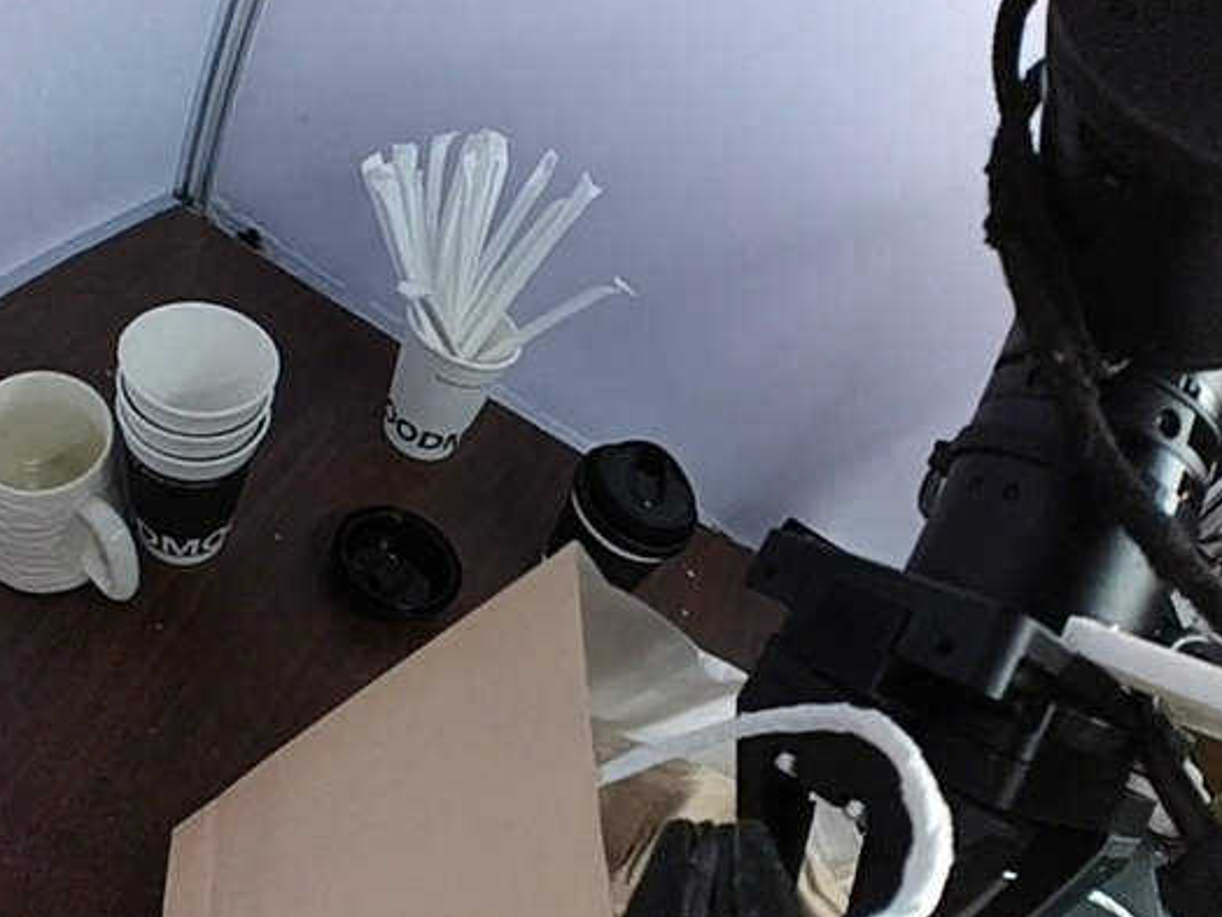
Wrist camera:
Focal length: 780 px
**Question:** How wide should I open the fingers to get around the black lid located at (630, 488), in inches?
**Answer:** 3.3 in.

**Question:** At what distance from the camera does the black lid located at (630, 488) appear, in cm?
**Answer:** 49.5 cm.

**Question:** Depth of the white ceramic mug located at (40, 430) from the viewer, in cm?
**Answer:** 33.4 cm.

